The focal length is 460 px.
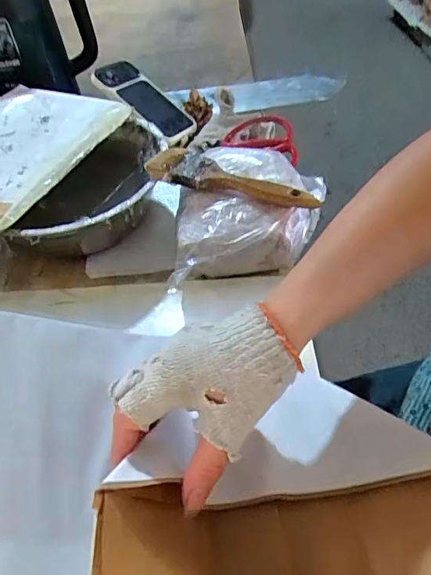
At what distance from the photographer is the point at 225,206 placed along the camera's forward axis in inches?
17.97

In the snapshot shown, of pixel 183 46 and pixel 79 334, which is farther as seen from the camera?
pixel 183 46

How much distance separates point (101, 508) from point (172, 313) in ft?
0.723

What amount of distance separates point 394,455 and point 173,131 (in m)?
0.483

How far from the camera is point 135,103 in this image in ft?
1.951

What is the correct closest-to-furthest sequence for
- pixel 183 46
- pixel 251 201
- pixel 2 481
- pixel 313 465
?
pixel 2 481, pixel 313 465, pixel 251 201, pixel 183 46

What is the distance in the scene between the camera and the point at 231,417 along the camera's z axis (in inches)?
10.52

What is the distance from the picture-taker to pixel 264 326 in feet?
0.898

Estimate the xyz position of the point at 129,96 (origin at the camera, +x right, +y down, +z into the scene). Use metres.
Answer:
(-0.113, -0.252, 0.601)

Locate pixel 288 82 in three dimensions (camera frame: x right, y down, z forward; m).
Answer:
(0.122, -0.344, 0.765)

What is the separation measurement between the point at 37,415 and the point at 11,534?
0.075 metres

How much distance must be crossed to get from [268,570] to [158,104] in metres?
0.550

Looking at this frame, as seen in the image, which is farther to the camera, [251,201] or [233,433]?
[251,201]

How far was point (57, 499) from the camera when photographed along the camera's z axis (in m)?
0.302

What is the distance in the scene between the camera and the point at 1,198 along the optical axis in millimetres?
458

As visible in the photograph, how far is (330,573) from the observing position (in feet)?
0.959

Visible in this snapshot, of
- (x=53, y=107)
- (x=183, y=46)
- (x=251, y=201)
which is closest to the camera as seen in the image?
(x=251, y=201)

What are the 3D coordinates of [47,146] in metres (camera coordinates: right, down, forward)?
(-0.188, -0.157, 0.510)

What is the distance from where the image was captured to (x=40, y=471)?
0.307 metres

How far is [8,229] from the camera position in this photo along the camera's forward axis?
435 mm

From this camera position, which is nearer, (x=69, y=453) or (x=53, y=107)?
(x=69, y=453)

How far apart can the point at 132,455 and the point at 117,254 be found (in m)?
0.281
